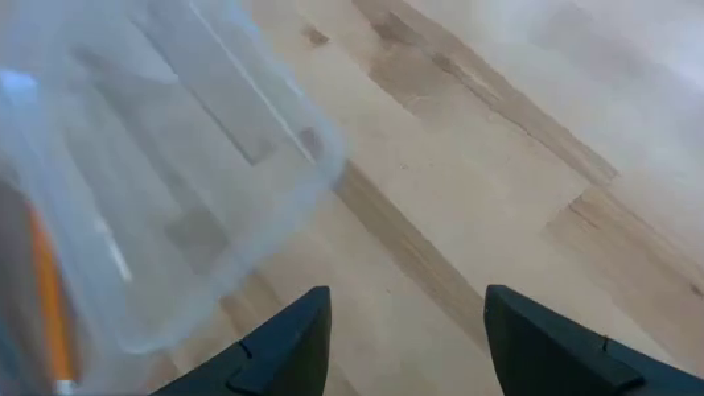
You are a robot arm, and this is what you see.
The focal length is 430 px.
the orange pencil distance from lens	0.21 m
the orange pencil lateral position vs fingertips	left by 0.17 m
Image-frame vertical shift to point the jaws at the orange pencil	down
